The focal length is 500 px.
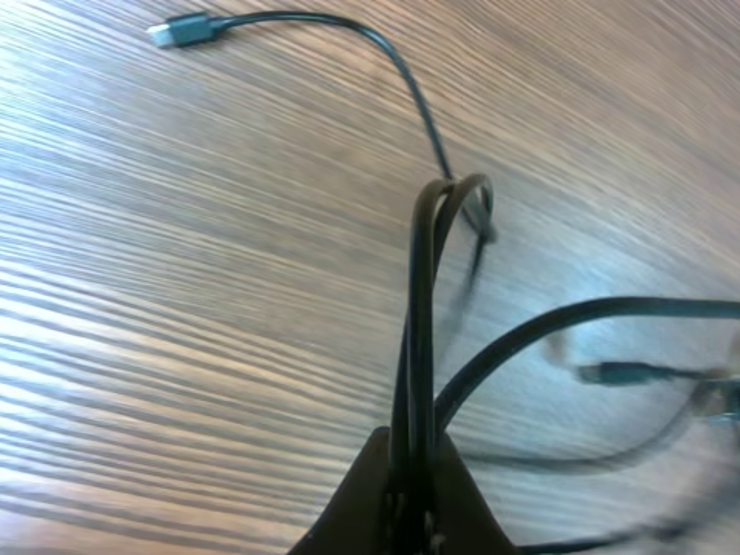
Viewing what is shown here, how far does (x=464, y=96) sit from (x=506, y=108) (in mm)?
23

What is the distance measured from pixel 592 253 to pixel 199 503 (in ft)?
0.806

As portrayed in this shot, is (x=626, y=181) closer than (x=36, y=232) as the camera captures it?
No

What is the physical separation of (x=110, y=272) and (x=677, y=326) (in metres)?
0.318

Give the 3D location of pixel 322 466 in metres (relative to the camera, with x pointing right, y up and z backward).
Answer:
(-0.024, -0.099, -0.265)

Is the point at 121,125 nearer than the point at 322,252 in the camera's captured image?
Yes

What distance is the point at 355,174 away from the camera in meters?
0.232

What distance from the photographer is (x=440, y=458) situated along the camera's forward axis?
7.9 cm

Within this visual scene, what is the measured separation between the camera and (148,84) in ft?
0.670

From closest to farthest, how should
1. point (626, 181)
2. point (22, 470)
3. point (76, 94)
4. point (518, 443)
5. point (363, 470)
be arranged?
point (363, 470), point (76, 94), point (22, 470), point (626, 181), point (518, 443)

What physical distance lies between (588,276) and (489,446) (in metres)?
0.115

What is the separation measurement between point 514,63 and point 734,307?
0.226 m

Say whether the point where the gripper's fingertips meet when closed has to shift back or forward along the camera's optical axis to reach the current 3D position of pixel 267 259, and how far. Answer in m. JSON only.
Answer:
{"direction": "forward", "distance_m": 0.137}

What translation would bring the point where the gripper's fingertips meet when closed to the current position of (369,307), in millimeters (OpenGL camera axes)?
(-8, 19, -154)

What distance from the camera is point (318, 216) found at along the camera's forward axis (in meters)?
0.233

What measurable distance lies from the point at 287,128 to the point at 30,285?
0.401 ft

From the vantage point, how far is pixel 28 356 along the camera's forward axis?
0.219 metres

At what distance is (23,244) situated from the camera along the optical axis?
208 millimetres

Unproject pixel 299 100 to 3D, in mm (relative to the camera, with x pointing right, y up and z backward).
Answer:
(-30, 76, -219)

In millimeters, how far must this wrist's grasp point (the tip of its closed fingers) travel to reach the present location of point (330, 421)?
172

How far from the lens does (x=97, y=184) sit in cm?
20.9

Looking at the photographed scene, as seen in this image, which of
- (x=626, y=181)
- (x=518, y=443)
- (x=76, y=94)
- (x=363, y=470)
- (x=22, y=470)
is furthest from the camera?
(x=518, y=443)

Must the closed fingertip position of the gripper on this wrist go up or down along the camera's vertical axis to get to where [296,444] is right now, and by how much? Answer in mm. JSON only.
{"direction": "down", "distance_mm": 51}

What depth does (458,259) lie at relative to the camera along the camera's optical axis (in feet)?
0.835

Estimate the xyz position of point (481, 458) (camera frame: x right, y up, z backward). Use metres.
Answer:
(0.066, -0.107, -0.290)

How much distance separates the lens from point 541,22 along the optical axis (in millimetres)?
235

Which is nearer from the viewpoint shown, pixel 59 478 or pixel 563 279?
pixel 59 478
